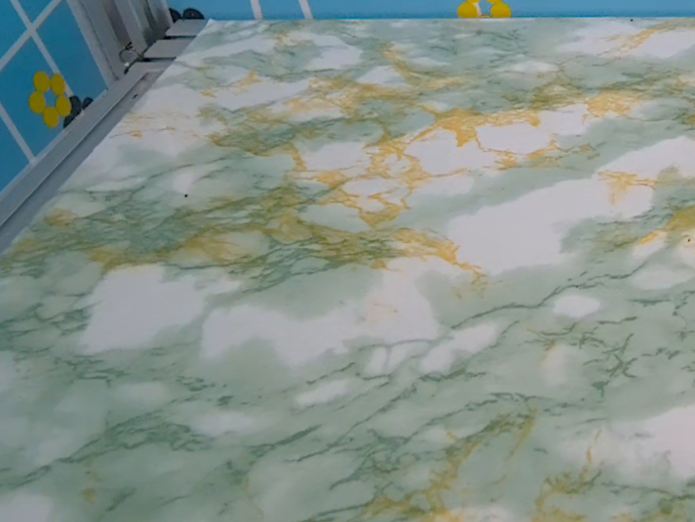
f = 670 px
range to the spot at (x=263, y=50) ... 0.443 m
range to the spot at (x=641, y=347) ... 0.224 m
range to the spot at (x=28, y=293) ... 0.319 m
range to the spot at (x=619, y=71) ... 0.354 m
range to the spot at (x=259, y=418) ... 0.249 m
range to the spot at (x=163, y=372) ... 0.274 m
